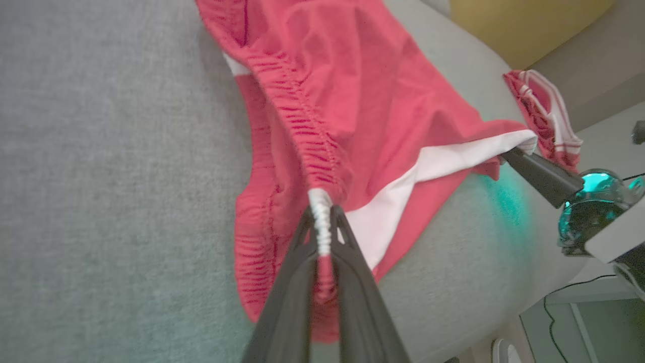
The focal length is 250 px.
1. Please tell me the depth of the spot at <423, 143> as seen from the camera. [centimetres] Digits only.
17.6
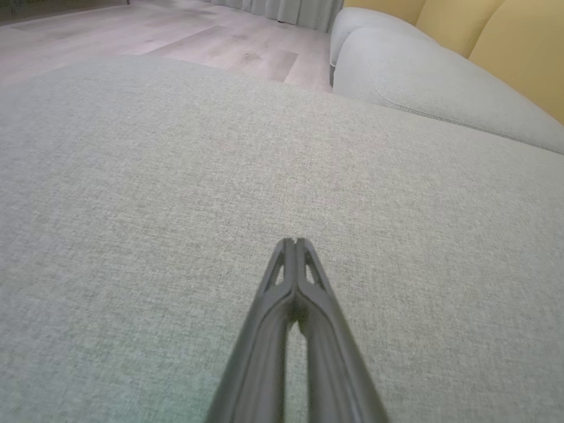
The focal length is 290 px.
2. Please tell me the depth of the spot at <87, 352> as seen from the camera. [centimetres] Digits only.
11.4
